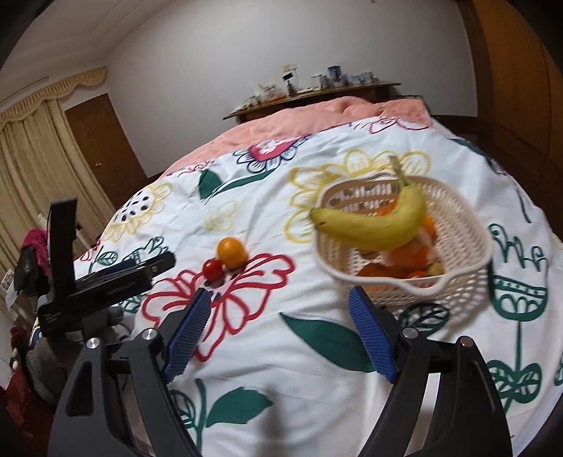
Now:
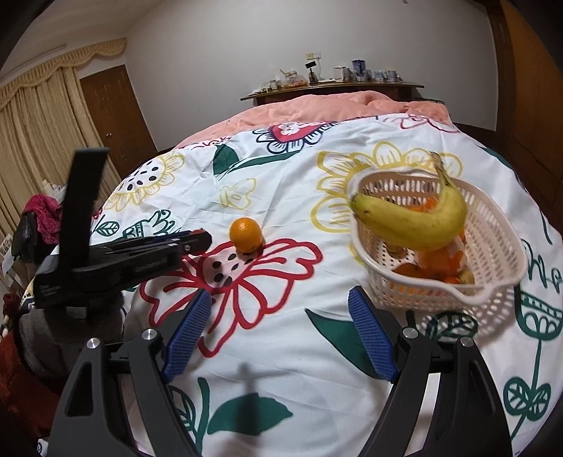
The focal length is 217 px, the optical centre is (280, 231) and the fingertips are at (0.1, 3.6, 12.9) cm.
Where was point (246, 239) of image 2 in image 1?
[231, 257]
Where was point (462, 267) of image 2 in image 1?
[432, 260]
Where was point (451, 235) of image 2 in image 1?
[409, 233]
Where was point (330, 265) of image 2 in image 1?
[302, 273]
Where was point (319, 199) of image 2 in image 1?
[292, 214]
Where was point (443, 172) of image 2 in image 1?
[400, 174]
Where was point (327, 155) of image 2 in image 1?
[299, 171]
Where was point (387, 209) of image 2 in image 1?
[341, 219]
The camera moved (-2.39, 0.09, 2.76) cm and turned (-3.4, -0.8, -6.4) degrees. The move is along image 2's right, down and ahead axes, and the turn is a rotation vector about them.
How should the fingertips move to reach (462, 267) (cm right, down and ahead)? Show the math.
Match in image 1: (432, 260)
Lens distortion: too large to triangulate
Depth ≈ 14.7 cm
Right of the camera ≈ 17.1 cm
Down from the camera ≈ 3.4 cm
Offset = (right, down, depth) - fingertips = (17.1, 3.4, 14.7) - (0.1, 3.6, 12.9) = (17.0, -0.2, 1.8) cm
Is that point where the fingertips would close? no
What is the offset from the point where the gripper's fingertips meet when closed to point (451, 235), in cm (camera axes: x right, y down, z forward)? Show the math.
Match in image 1: (409, 233)
Lens distortion: too large to triangulate
Depth ≈ 13.2 cm
Right of the camera ≈ 13.6 cm
Down from the camera ≈ 0.3 cm
Offset = (right, down, depth) - fingertips = (13.6, 0.3, 13.2) - (0.1, 3.6, 12.9) = (13.5, -3.3, 0.3) cm
Is that point where the fingertips would close? no
